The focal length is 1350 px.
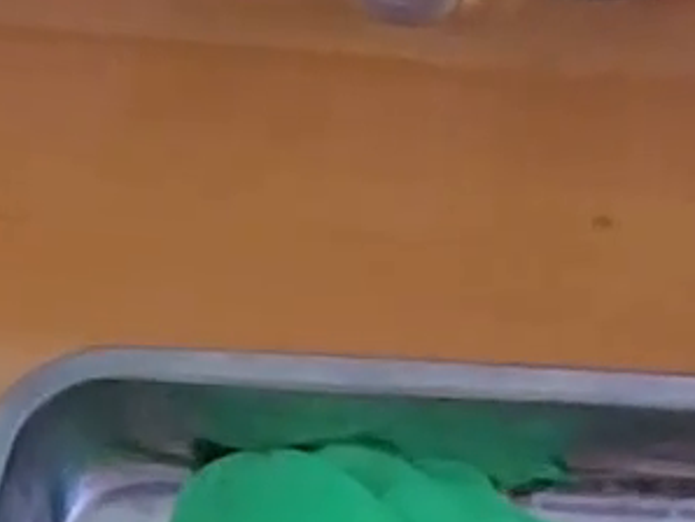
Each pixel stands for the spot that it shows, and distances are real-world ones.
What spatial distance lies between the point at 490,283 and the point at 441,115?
8.8 centimetres

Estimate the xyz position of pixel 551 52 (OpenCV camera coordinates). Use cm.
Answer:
(9.1, -9.3, 60.1)

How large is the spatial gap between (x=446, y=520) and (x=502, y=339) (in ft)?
0.39

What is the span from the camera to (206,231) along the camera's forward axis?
531mm

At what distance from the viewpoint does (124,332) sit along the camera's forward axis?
0.50 m

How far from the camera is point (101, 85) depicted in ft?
1.85

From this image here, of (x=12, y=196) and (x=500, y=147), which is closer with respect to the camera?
(x=12, y=196)

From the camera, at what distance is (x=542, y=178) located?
55.9 cm

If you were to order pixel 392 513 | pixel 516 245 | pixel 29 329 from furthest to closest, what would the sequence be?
pixel 516 245, pixel 29 329, pixel 392 513

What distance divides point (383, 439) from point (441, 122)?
0.19m

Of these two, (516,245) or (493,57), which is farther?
(493,57)

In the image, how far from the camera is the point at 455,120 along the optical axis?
0.57 metres

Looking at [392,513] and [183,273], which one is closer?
[392,513]

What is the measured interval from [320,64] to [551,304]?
0.15m

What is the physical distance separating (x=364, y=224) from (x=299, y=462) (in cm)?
14.6

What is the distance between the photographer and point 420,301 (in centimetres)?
52.1

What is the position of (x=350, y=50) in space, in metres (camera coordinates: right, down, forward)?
(0.002, -0.093, 0.597)

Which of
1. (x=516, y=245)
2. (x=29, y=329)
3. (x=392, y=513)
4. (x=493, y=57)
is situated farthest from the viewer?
(x=493, y=57)

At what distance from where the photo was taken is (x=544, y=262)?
53.4cm

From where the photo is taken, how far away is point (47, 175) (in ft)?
1.73

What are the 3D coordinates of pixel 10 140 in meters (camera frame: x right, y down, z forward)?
(-0.132, -0.047, 0.531)

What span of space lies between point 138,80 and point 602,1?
21.6cm

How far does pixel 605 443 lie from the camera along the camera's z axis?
45.0cm
